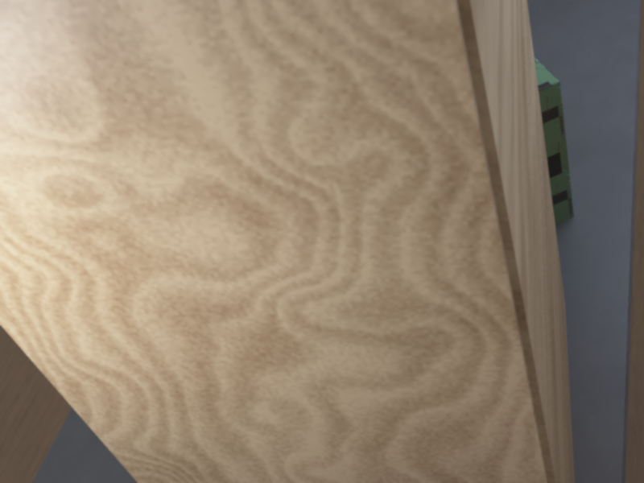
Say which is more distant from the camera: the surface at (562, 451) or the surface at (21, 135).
The surface at (562, 451).
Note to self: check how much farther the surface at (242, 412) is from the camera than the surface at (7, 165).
About 103 millimetres.
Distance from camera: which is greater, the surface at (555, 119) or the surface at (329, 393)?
The surface at (555, 119).
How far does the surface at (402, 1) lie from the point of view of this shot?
About 232 millimetres.
